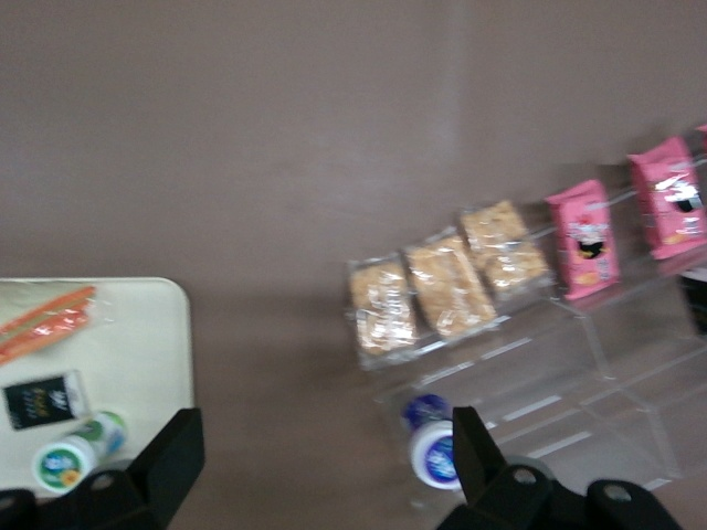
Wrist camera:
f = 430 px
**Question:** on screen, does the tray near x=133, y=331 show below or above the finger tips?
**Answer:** Above

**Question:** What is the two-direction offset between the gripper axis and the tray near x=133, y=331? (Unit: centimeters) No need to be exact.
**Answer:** Left by 26 cm, down by 7 cm

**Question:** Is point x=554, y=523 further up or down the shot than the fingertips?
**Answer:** Down

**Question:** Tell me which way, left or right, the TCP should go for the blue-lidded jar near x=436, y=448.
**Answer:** Right

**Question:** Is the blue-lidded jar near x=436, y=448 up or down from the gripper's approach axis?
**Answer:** Down

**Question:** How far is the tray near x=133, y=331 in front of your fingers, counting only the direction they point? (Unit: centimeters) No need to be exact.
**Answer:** Approx. 35 cm

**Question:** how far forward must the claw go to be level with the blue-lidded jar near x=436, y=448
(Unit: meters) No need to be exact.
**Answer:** Approx. 0.19 m

